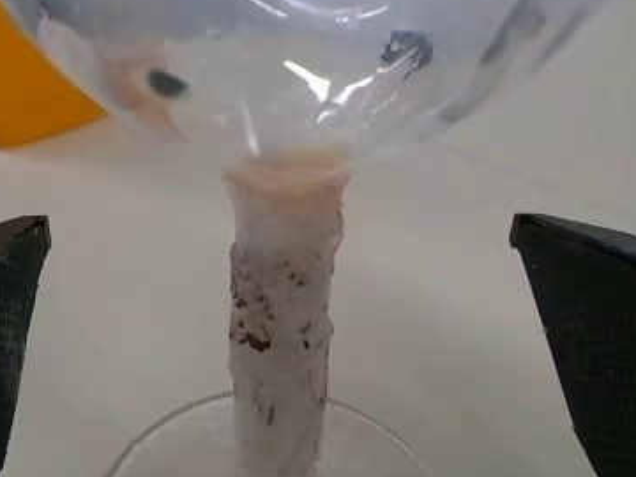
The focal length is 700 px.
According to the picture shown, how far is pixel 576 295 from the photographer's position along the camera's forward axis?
9.1cm

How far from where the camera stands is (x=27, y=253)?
88 mm

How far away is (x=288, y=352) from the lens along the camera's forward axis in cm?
10.0

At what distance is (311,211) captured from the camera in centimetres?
8.9

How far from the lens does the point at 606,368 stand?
85 mm

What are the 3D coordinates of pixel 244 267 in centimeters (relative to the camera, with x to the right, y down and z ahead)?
(-1.0, 0.4, 9.4)

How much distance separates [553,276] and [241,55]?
50 millimetres

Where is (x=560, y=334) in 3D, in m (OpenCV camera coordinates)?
(0.031, 0.012, 0.096)

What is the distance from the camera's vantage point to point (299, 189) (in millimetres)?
88

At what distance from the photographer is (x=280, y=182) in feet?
0.288

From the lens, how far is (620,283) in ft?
0.269

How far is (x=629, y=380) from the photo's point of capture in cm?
8.1

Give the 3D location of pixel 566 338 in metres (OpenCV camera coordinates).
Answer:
(0.031, 0.012, 0.095)
